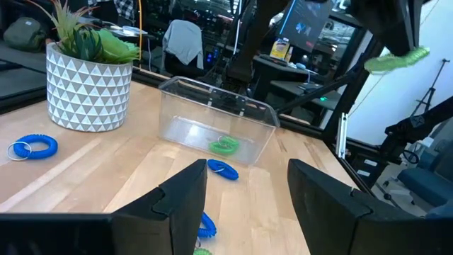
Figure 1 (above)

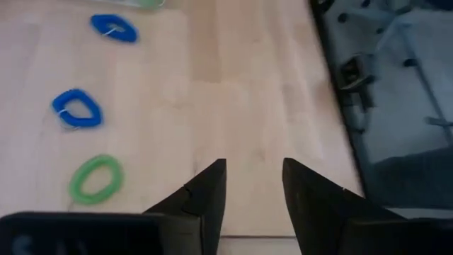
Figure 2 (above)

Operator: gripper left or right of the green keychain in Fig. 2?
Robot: right
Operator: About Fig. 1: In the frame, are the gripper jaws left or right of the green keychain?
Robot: left
